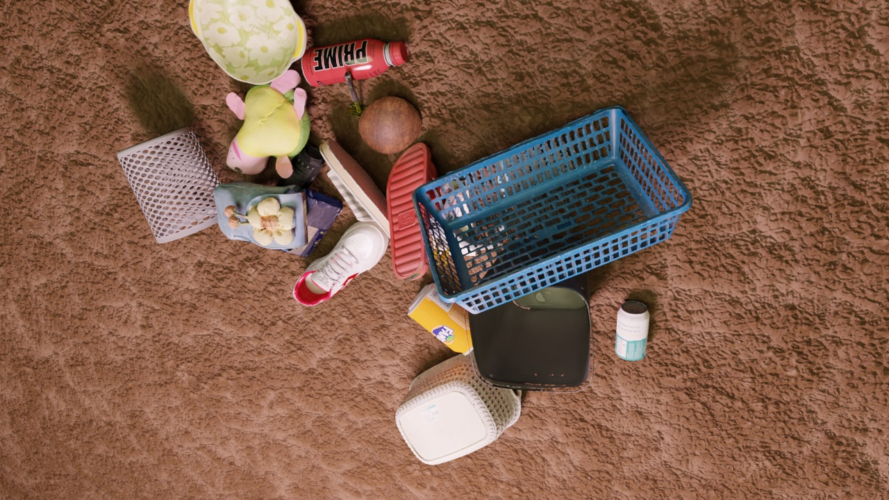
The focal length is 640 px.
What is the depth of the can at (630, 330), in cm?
114.6
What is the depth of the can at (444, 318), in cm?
123.5
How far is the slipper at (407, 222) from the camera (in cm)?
110.2
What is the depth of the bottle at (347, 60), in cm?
106.0
